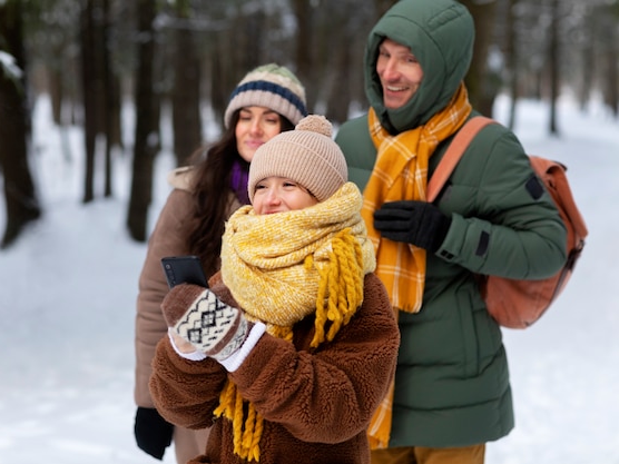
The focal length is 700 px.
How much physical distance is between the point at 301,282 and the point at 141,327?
1.36m

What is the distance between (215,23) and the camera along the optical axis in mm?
14089

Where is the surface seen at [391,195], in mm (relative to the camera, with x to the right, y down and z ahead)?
(309, -139, 2638)

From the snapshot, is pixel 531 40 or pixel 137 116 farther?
pixel 531 40

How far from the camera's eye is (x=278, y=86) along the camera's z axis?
2827 millimetres

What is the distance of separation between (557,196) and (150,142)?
8.67m

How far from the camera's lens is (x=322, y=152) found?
1.90 metres

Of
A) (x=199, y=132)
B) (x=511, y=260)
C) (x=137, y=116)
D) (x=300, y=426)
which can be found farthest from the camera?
(x=199, y=132)

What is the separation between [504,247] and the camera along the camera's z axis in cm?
250

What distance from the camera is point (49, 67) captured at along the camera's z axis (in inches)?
712

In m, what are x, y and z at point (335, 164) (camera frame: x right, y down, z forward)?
(0.07, -0.19, 1.92)

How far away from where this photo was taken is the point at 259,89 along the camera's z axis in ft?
9.21

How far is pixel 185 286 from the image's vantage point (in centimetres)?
156

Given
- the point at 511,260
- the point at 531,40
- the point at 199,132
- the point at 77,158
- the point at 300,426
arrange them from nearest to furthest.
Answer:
the point at 300,426 < the point at 511,260 < the point at 199,132 < the point at 77,158 < the point at 531,40

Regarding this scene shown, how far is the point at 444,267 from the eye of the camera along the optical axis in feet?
8.67

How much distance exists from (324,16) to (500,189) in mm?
21106

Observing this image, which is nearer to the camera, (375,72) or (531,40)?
(375,72)

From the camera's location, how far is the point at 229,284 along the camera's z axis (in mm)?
1724

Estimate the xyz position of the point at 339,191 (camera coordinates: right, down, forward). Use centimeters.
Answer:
(8, -10, 181)

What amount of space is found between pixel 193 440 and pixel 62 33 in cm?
1510

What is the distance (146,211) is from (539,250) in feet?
28.8

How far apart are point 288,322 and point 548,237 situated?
126 centimetres
